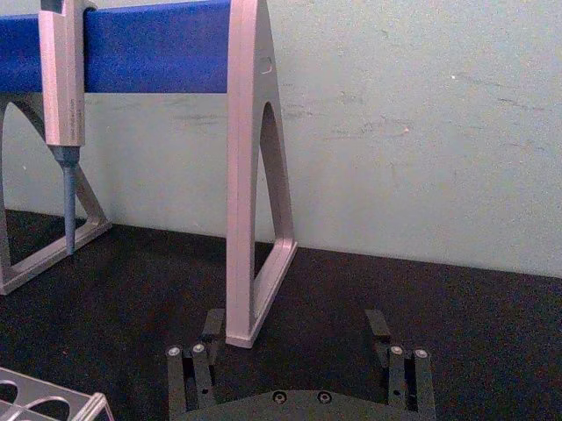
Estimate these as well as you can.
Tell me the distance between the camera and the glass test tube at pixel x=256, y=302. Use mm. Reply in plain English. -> I'd need a view that shows the glass test tube, and this one doesn't.
Would you say the rack at pixel x=53, y=408 sits under 500 millimeters away from the camera? True or false? -> True
